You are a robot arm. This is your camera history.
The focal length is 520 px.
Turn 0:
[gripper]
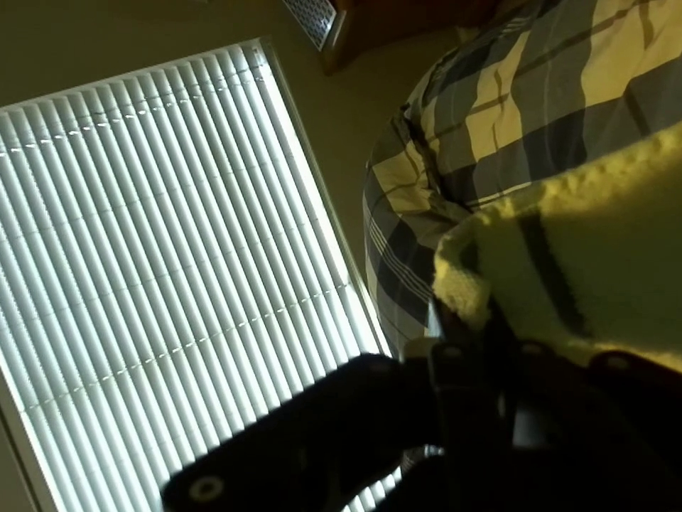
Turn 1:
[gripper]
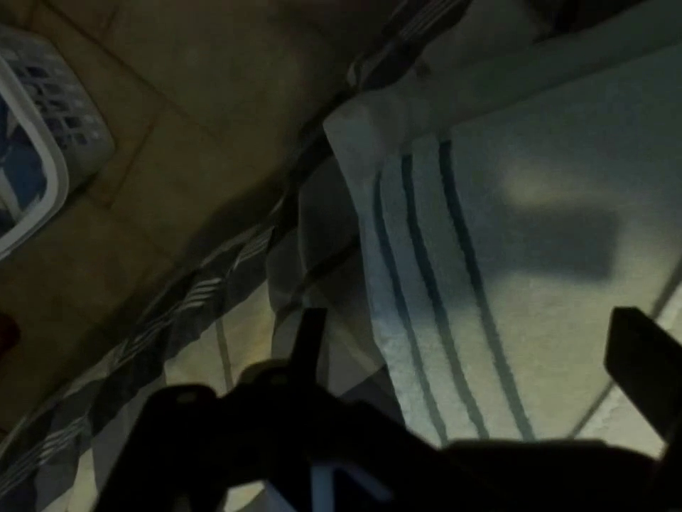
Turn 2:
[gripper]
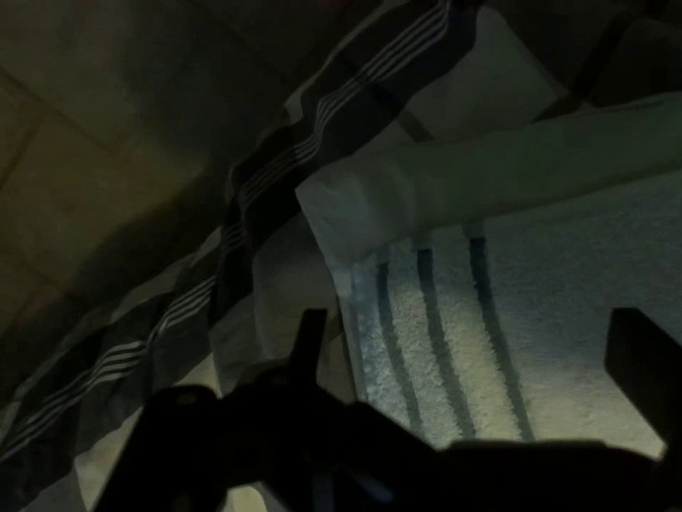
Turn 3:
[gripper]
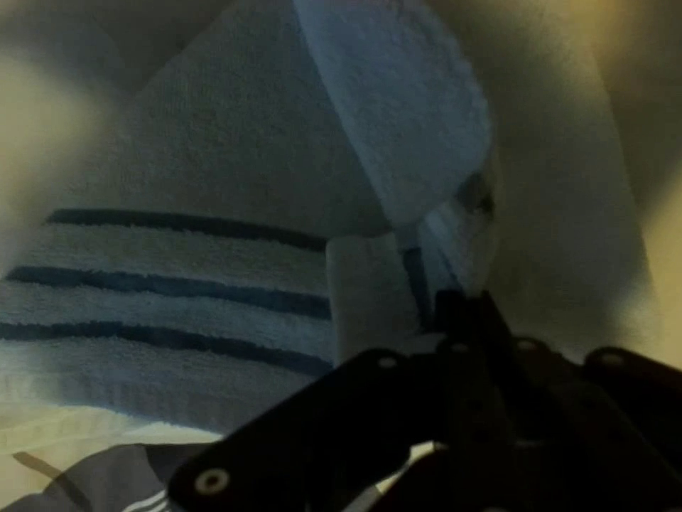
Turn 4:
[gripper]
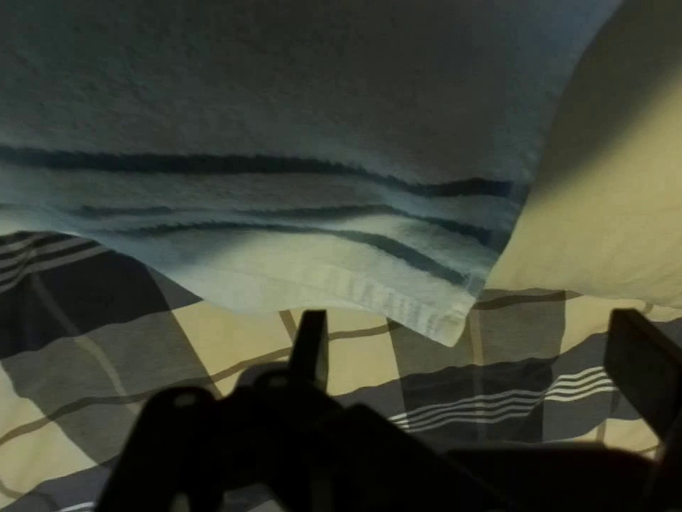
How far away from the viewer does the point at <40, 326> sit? The camera sees the point at <40, 326> at a depth of 0.39 m.
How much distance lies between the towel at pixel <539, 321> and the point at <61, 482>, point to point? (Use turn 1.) The segment joining the towel at pixel <539, 321> and the point at <61, 482> has a length of 0.63 m.
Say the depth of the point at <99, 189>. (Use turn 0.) The point at <99, 189> is at a depth of 1.66 m.
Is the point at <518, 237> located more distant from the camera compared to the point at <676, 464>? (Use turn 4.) yes
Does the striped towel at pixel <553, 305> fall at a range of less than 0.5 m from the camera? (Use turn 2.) yes
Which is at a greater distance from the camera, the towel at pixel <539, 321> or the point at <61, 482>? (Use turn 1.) Given the towel at pixel <539, 321> and the point at <61, 482>, the farther one from the lens is the point at <61, 482>.
